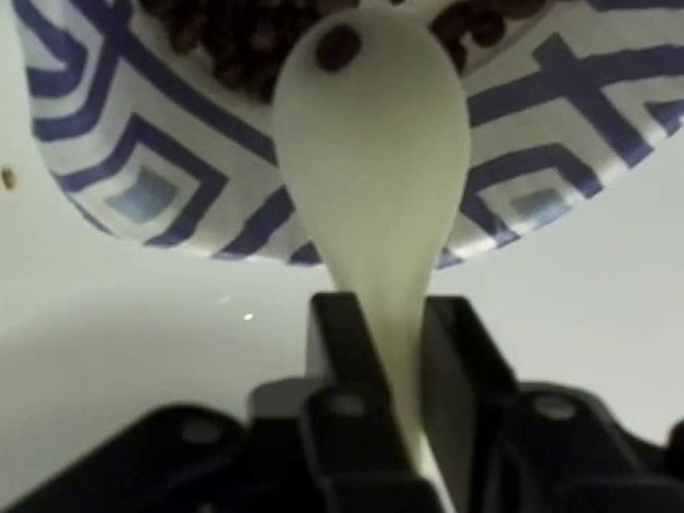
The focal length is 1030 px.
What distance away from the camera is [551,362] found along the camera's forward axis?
1.139ft

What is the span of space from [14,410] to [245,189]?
0.346 ft

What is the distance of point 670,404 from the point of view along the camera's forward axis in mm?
398

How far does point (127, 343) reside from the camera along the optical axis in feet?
0.865

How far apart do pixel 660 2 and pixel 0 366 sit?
173 mm

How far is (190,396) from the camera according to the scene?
28.8 cm

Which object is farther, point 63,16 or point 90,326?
point 90,326

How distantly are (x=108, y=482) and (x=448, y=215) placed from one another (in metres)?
0.091

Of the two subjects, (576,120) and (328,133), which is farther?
(576,120)

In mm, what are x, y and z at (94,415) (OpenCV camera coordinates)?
(-69, 45, 279)

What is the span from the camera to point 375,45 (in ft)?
0.600

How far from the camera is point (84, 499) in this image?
104mm

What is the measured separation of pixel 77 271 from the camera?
0.240 meters

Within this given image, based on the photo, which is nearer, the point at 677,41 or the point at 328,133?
the point at 328,133

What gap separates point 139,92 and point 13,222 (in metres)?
0.055

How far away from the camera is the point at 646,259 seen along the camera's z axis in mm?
325

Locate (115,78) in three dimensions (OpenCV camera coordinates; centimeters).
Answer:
(-4.0, -3.1, 17.8)
